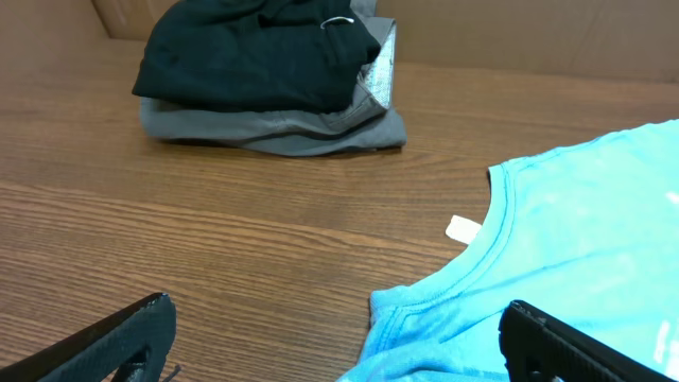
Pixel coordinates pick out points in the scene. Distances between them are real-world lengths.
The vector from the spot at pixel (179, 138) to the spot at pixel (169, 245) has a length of 13 cm.
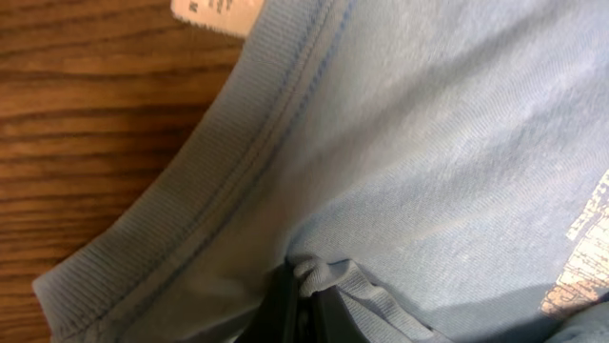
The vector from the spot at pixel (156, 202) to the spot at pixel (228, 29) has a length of 5 cm.
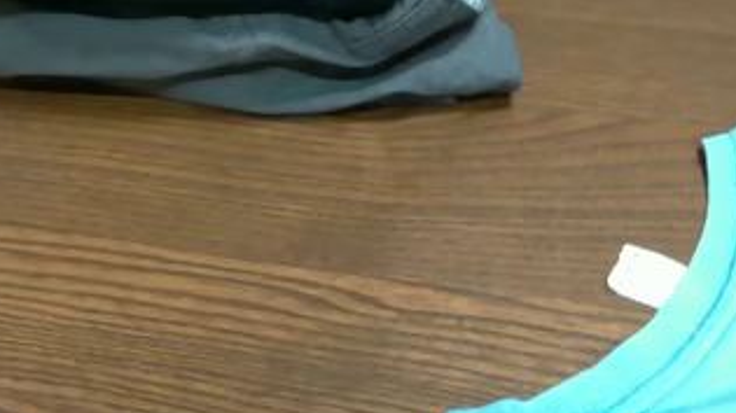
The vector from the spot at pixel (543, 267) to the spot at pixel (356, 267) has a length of 7 cm.
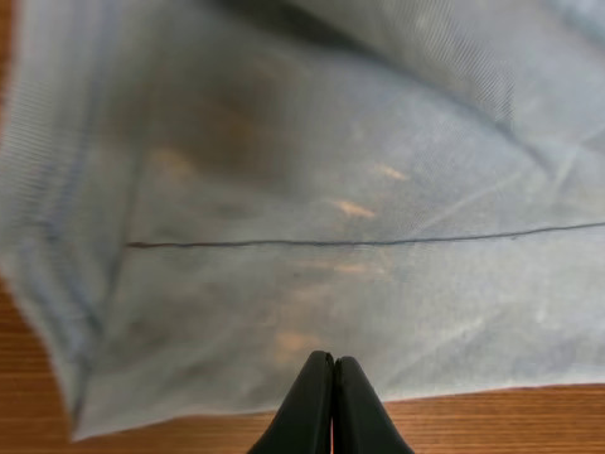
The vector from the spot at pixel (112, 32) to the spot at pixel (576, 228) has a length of 16 cm.
